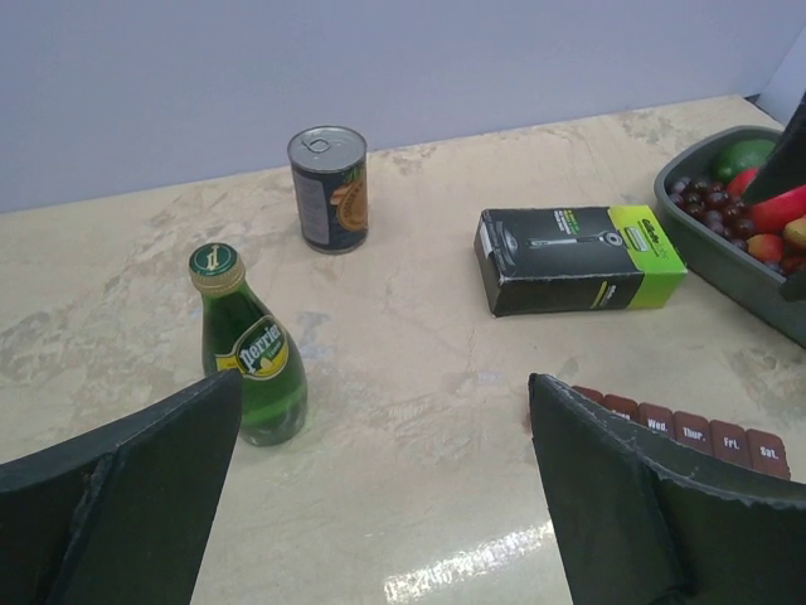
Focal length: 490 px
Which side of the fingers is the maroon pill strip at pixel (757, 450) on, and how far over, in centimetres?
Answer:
right: 28.0 centimeters
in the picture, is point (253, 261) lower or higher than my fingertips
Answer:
higher
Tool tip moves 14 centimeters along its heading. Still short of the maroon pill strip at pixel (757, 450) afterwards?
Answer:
no
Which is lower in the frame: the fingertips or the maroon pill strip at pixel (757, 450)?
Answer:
the maroon pill strip at pixel (757, 450)
